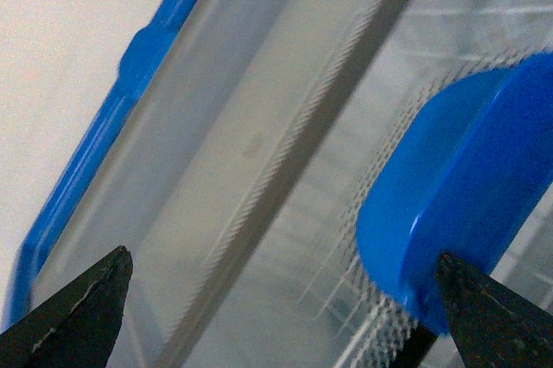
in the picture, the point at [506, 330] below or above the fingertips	below
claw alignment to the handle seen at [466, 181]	46 millimeters right / 23 millimeters up
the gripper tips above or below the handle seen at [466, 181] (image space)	below
